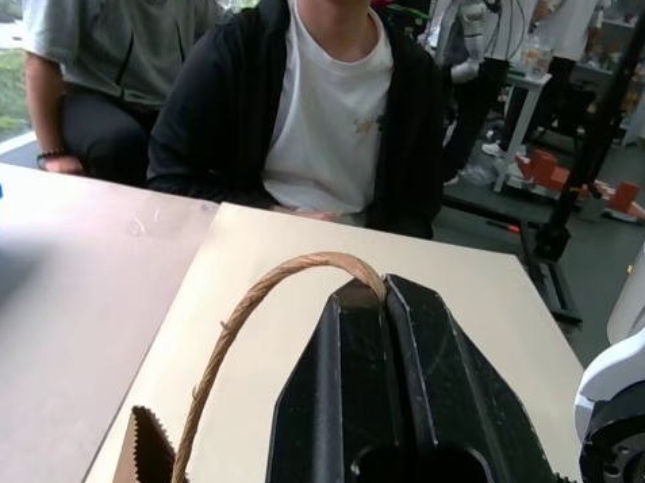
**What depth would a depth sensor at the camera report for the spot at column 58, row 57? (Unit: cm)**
approx. 118.9 cm

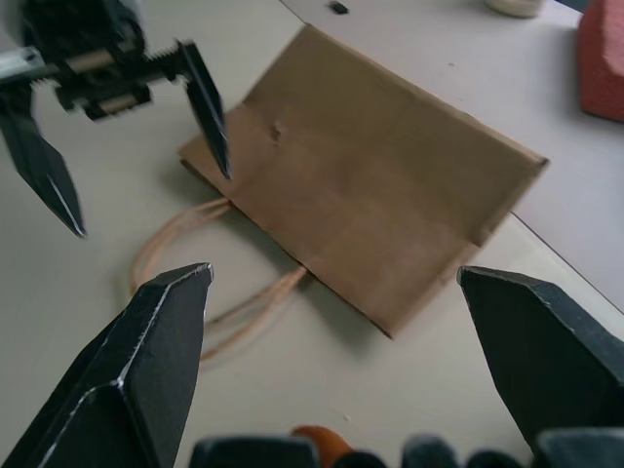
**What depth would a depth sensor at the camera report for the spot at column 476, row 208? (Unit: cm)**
approx. 23.6 cm

